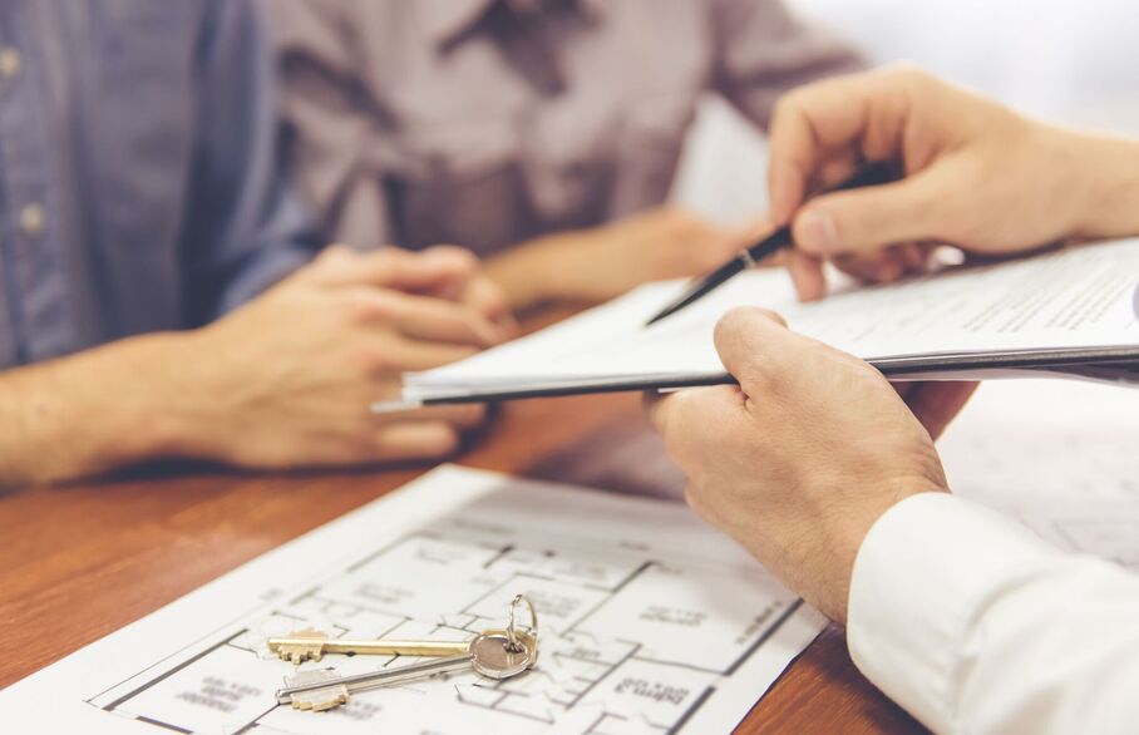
1. Tell me the actual length of the silver key at (477, 657). Give it in cm. Leave out the unit.
7.7
2. How far back from the lens is the silver key at (477, 657)? Give it in cm. Leave out the unit.
42.0
3. Between the silver key at (477, 657) and the black pen at (765, 246), what's the distance? Give it in cm. Leave out the unit.
23.5
4. What depth would a depth sensor at the camera report for the black pen? Give it in cm. Leave out the unit.
58.0
